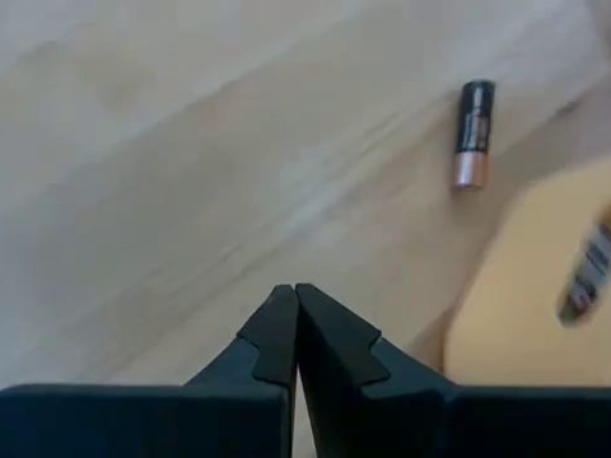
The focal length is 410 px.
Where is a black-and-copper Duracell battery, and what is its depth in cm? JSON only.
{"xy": [479, 89], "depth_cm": 18.6}
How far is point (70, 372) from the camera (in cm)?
14.8
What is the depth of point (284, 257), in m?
0.169
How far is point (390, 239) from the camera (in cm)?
18.2
